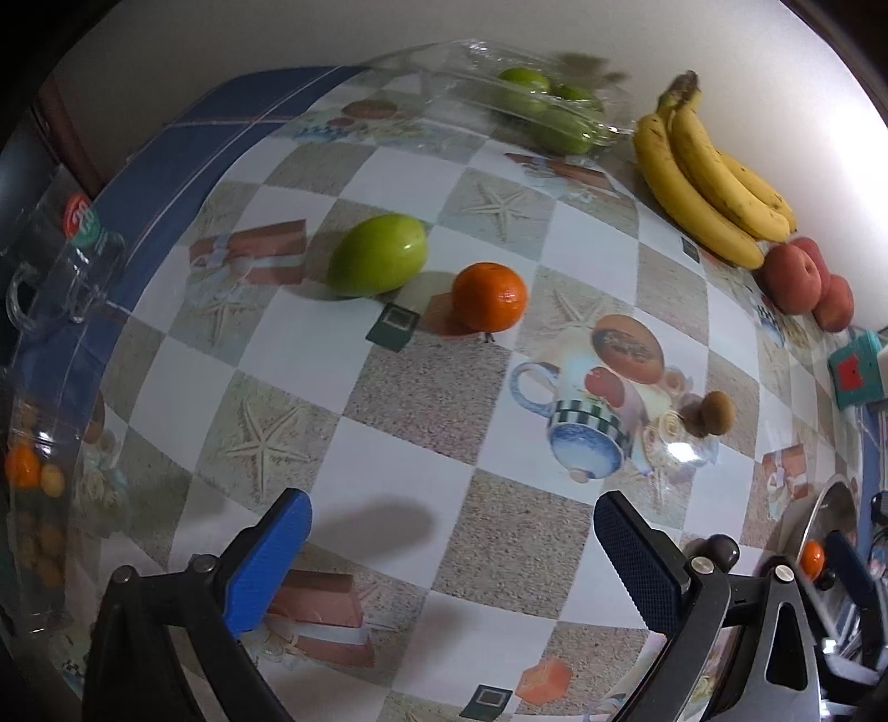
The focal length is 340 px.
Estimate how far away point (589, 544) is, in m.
0.148
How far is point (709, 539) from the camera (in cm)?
14.4
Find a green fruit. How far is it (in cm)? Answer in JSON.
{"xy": [383, 251], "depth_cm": 14.5}
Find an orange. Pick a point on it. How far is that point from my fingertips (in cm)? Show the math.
Where the fingertips would meet: at (448, 479), depth ≈ 13.1 cm
Orange: at (488, 294), depth ≈ 14.6 cm
Forward = object depth - fingertip depth = 14.6 - 13.1 = 1.5 cm
Right of the fingertips ≈ 1.8 cm
Down from the fingertips ≈ -7.7 cm
Distance = √(forward² + right² + down²) = √(1.5² + 1.8² + (-7.7)²) = 8.0 cm
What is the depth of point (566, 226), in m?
0.198
